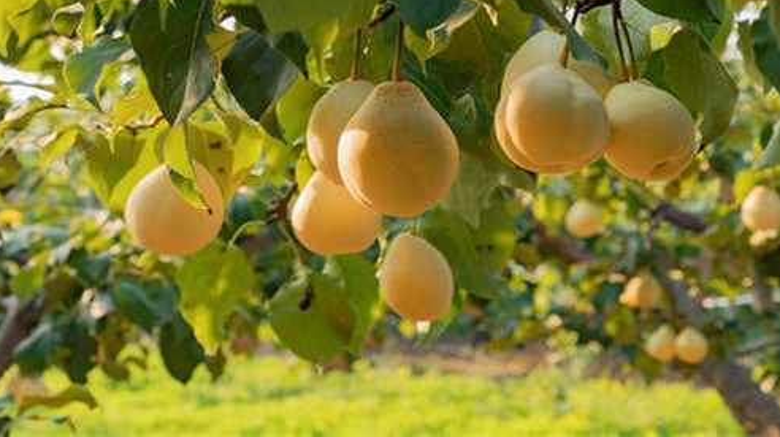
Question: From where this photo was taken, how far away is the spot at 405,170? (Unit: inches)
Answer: 38.7 inches

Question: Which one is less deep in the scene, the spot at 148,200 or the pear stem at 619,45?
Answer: the pear stem at 619,45

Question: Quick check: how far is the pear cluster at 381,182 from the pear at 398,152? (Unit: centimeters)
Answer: 2.4 centimeters

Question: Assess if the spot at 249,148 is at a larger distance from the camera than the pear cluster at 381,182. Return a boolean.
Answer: true

